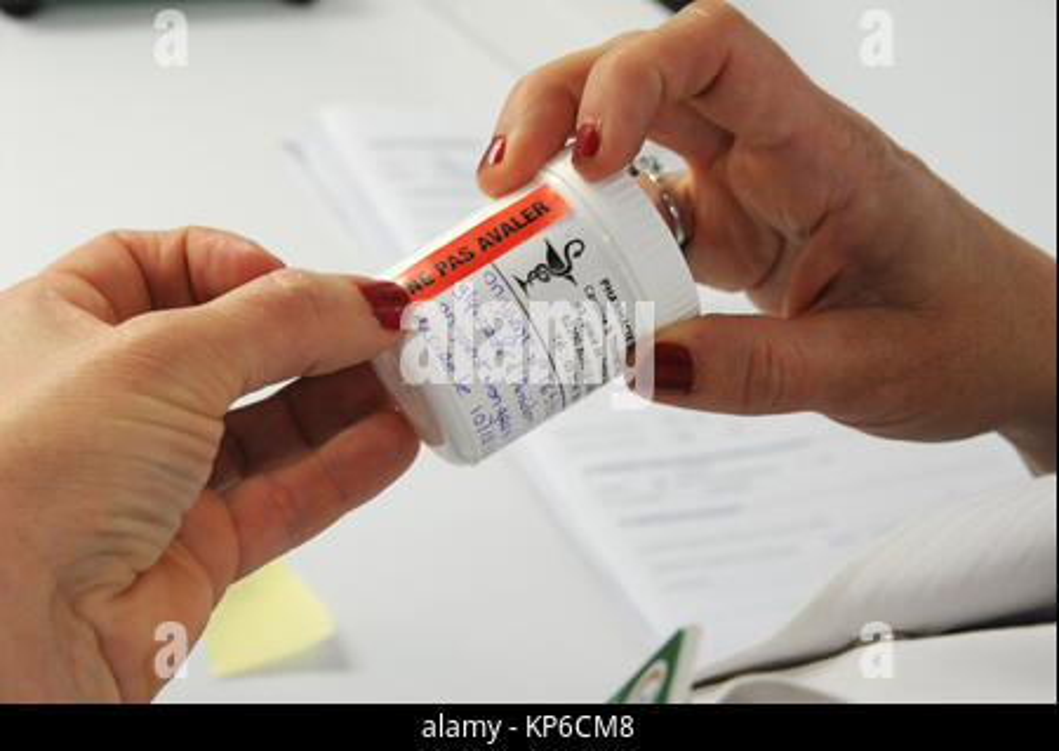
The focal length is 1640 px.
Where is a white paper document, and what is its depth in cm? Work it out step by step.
Location: (657, 462)
Opposite edges: (297, 137), (834, 568)
Size in pixels = √((834 - 297)² + (568 - 137)²) = 689 px
Real size ≈ 21.0 cm
Depth = focal length · real size / size in pixels = 1640 · 21.0 / 689 = 50.0 cm
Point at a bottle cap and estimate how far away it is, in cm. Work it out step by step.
Location: (636, 238)
Opposite edges: (568, 149), (695, 314)
Size in pixels = √((695 - 568)² + (314 - 149)²) = 208 px
Real size ≈ 4.3 cm
Depth = focal length · real size / size in pixels = 1640 · 4.3 / 208 = 33.9 cm
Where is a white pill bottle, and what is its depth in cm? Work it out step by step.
Location: (533, 307)
Opposite edges: (403, 410), (657, 208)
Size in pixels = √((657 - 403)² + (410 - 208)²) = 325 px
Real size ≈ 6.6 cm
Depth = focal length · real size / size in pixels = 1640 · 6.6 / 325 = 33.3 cm
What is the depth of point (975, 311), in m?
0.418
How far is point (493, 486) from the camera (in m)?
0.482
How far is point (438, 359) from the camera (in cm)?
33.2
